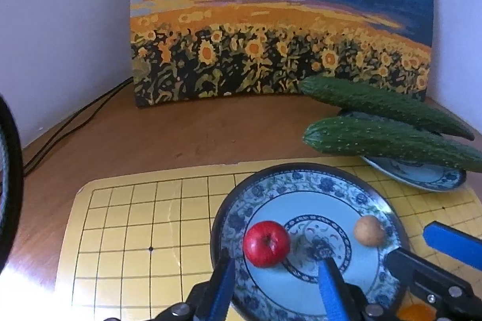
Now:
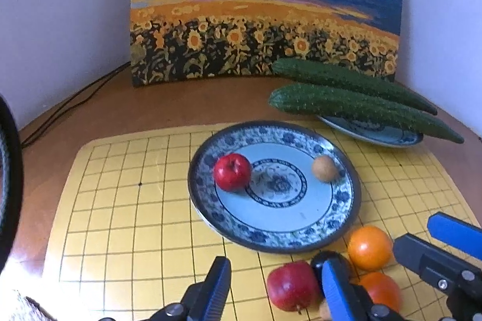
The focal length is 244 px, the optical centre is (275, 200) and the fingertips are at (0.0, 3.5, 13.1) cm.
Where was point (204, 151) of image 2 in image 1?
[227, 210]
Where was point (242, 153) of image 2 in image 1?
[277, 218]
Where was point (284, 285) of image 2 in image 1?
out of view
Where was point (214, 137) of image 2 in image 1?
[239, 188]
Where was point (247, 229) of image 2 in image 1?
[286, 315]
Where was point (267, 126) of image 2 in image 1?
[301, 170]
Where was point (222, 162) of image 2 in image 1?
[254, 234]
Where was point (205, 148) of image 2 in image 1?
[229, 205]
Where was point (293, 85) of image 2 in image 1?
[333, 119]
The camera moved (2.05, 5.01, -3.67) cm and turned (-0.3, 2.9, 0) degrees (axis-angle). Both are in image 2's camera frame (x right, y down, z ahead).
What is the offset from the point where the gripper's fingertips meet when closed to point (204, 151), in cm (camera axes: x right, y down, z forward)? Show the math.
In image 1: (227, 210)
Lens distortion: small
With the camera's turn undone = (227, 210) rotated by (0.3, -2.9, 0) degrees = (214, 209)
Shift in y = 209 - 151 = 58 px
Pixels from centre = 209 - 200 = 9 px
Depth = (focal length * move down - pixels from centre * move ahead) / shift = (244 * 5.01 - 9 * (-3.67)) / 58 = (1222.44 - (-33.03)) / 58 = 1255.47 / 58 = 21.6 cm
Right of the camera ≈ -6.6 cm
Down from the camera ≈ -4.5 cm
Offset = (right, down, depth) - fingertips = (-6.6, -4.5, 21.6) - (0.0, 3.5, 13.1) = (-6.6, -8.0, 8.5) cm
Between the fingers? no
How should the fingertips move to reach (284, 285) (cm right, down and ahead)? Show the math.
In image 1: out of view, so can't triangulate
Depth by eye ≈ 13.5 cm
Right of the camera ≈ 0.5 cm
Down from the camera ≈ 4.9 cm
Offset = (right, down, depth) - fingertips = (0.5, 4.9, 13.5) - (0.0, 3.5, 13.1) = (0.5, 1.4, 0.4) cm
Between the fingers? maybe
